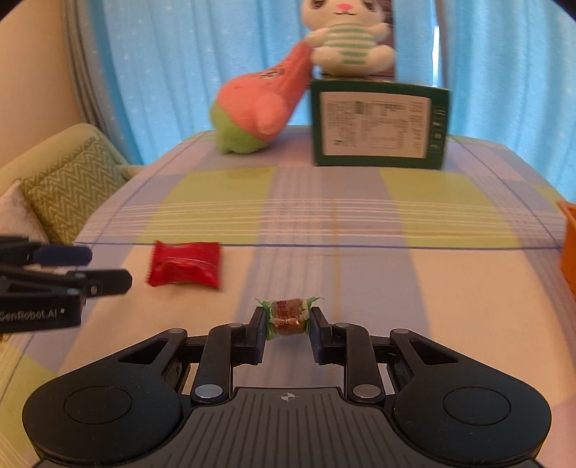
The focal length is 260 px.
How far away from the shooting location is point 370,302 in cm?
19.7

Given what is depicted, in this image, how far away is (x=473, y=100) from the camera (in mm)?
499

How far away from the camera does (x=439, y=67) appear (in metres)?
0.430

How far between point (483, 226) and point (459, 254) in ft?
0.233

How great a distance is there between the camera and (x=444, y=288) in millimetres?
195

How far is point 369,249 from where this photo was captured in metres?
0.240

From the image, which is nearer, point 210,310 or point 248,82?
point 210,310

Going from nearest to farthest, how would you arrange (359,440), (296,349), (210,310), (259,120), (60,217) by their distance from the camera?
(359,440) < (296,349) < (210,310) < (259,120) < (60,217)

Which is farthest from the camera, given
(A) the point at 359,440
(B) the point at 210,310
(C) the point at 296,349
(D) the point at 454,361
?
(B) the point at 210,310

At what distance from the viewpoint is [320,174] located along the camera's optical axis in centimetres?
35.9

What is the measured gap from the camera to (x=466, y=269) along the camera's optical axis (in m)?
0.207

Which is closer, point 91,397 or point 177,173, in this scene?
point 91,397

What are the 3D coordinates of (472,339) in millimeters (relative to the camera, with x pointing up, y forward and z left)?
(-66, 157, -137)

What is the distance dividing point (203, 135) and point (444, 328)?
24.61 inches

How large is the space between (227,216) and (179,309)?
12.7cm

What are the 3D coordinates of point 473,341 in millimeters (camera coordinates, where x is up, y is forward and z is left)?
(-68, 155, -137)

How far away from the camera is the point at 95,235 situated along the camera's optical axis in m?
0.307

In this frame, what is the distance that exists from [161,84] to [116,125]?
0.391m

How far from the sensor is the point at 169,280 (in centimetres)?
21.6

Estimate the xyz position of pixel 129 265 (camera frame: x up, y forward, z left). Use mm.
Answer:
(-17, 254, 167)

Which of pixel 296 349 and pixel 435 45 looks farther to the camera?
pixel 435 45

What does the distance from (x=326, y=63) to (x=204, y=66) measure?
23.85 inches

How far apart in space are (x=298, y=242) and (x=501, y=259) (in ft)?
0.690
